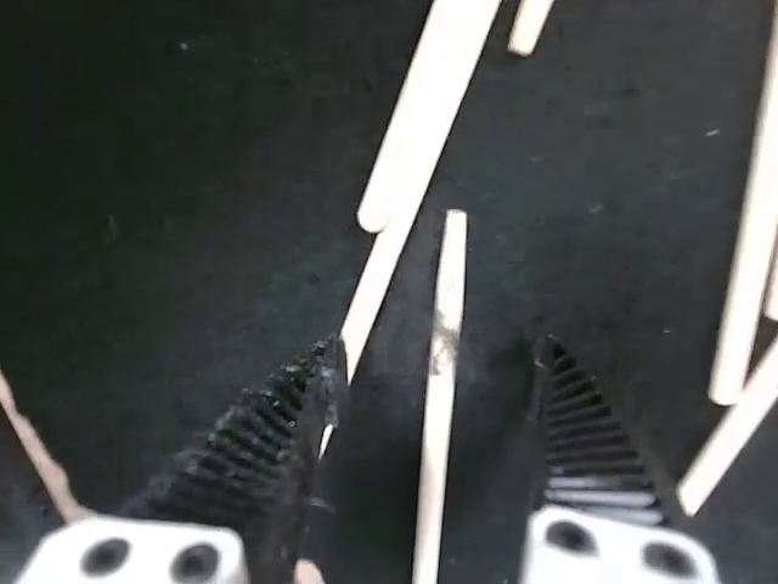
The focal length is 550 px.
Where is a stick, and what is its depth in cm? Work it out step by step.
Pixel: (457, 24)
Edge pixels: (398, 103), (452, 122)
Size in the image = sqrt((452 - 398)^2 + (122 - 103)^2) = 57 px
Physical size: about 1.1 cm
Distance from the camera = focal length * physical size / size in the image = 550 * 1.1 / 57 = 10.6 cm
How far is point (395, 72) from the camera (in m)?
0.107
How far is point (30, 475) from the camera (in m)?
0.136
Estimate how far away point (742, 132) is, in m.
0.112
